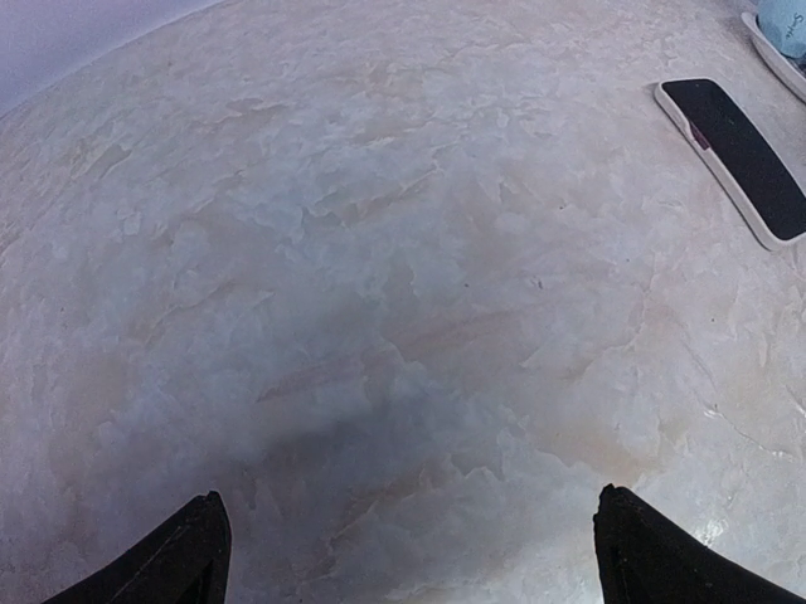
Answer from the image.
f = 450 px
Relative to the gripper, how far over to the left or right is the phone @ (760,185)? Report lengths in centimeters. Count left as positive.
-24
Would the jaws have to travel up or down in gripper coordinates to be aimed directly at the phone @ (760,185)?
up
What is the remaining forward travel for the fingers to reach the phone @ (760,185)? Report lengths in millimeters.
173
